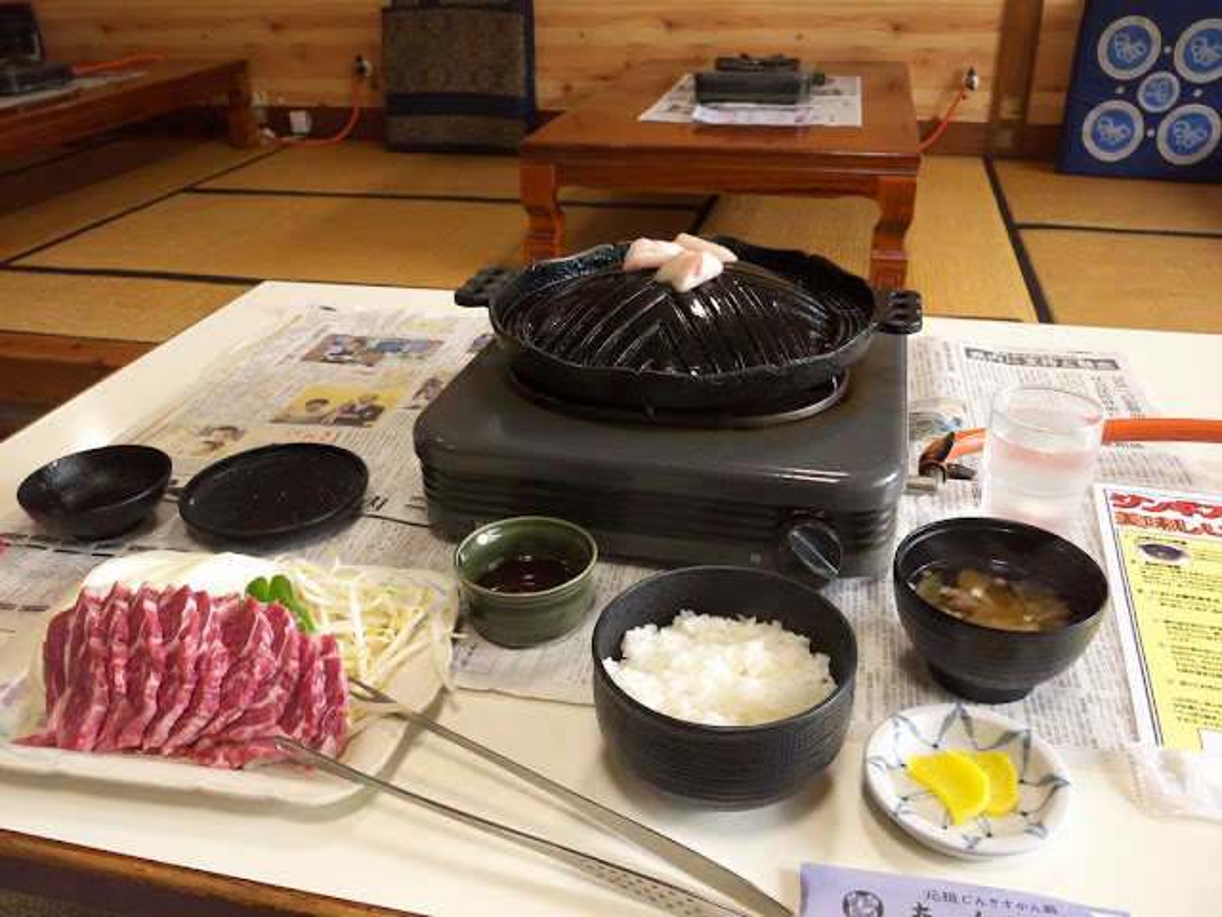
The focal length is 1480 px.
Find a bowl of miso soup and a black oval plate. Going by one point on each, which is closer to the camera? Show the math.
Bowl of miso soup: pixel (995, 604), depth ≈ 83.0 cm
Black oval plate: pixel (273, 491), depth ≈ 99.5 cm
Comparison: 83.0 < 99.5
Closer: bowl of miso soup
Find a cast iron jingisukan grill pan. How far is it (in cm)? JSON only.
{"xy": [684, 329], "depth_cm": 91.7}
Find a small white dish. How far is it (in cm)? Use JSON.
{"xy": [967, 736], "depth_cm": 76.4}
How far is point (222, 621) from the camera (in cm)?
79.0
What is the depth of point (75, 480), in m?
0.991
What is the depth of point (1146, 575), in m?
0.896
